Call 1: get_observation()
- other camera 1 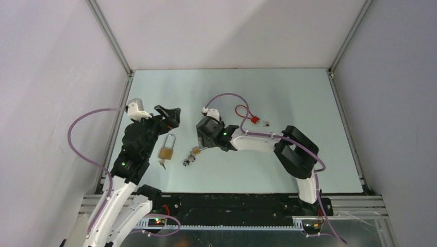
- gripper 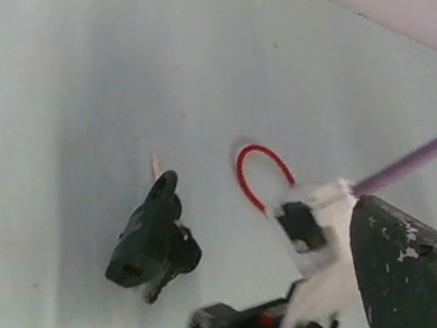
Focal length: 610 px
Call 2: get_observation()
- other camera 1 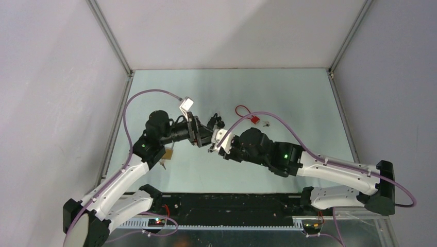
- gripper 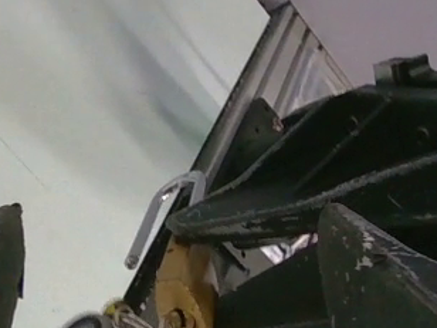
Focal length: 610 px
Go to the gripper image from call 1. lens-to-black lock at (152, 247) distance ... 40.3 cm
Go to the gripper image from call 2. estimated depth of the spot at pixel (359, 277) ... 11.3 cm
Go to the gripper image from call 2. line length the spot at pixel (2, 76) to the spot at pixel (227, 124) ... 24.9 cm
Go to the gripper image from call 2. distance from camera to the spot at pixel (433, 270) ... 10.1 cm
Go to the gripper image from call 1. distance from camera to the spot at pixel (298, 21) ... 73.3 cm
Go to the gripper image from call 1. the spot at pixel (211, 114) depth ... 57.2 cm
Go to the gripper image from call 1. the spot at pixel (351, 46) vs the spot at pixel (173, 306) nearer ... the spot at pixel (173, 306)
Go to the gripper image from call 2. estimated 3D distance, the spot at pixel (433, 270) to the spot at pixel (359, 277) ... 1.5 cm
